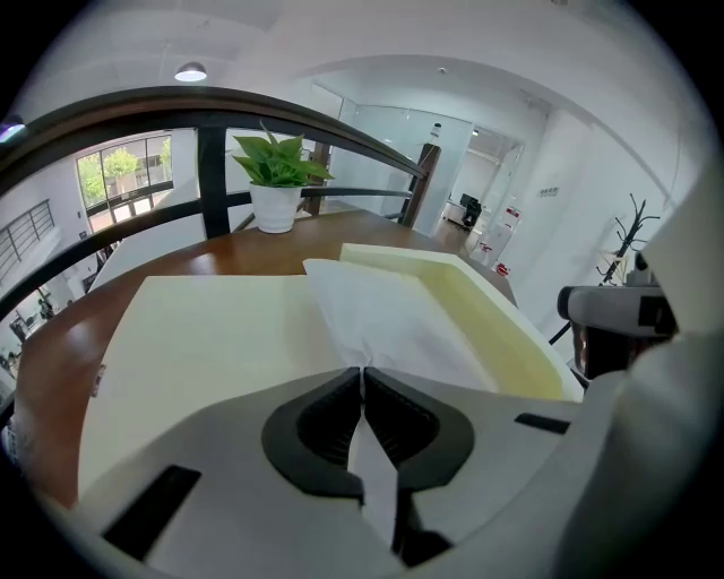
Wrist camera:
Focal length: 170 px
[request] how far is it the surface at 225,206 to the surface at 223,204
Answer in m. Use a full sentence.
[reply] The estimated distance from the surface at 223,204 to the surface at 225,206 is 0.008 m.
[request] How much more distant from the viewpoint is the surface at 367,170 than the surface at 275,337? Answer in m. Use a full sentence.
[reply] The additional distance from the camera to the surface at 367,170, beyond the surface at 275,337, is 2.999 m.
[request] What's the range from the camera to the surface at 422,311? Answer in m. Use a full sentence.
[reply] The surface at 422,311 lies at roughly 0.220 m from the camera.
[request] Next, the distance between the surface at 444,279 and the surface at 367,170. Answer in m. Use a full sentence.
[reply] The actual distance between the surface at 444,279 and the surface at 367,170 is close to 3.785 m.
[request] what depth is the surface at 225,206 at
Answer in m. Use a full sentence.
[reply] In this image, the depth of the surface at 225,206 is roughly 0.304 m.
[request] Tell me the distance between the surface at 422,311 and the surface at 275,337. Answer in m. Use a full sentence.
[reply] The 3D distance between the surface at 422,311 and the surface at 275,337 comes to 0.181 m.
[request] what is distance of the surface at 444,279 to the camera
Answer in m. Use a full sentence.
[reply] From where the picture was taken, the surface at 444,279 is about 0.274 m away.
